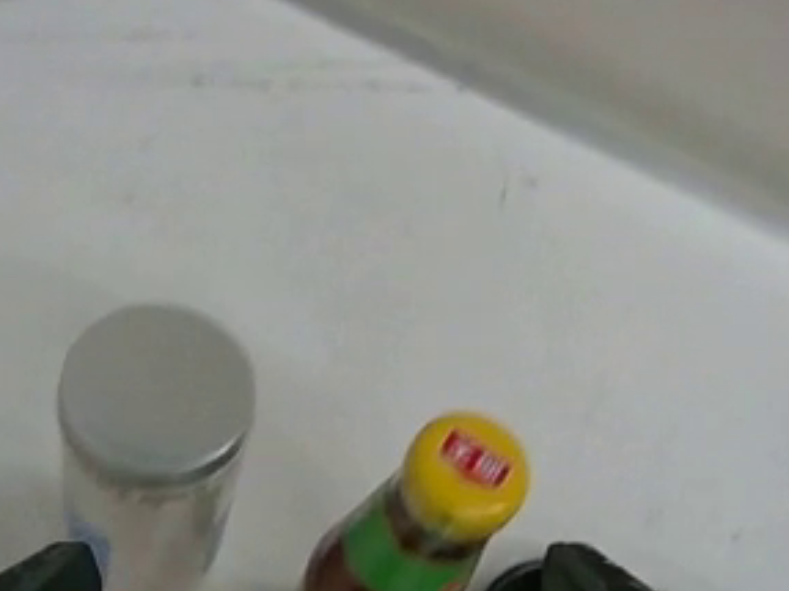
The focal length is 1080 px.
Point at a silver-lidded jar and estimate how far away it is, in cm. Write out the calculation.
Location: (155, 380)
Edges: (64, 467), (237, 467)
Size in the image = 237 - 64 = 173 px
Real size ≈ 5.2 cm
Depth = focal length × real size / size in the image = 1080 × 5.2 / 173 = 32.5 cm
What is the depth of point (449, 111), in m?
0.60
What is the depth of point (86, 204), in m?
0.52
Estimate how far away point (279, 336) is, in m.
0.51
